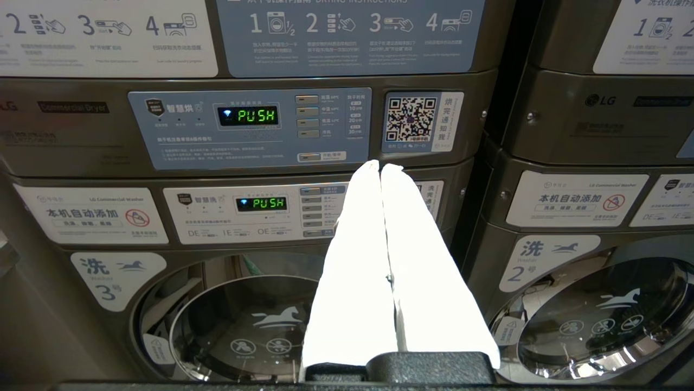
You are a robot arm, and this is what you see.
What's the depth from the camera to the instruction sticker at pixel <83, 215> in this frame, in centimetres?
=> Its depth is about 52 centimetres.
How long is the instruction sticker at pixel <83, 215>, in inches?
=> Probably 8 inches.
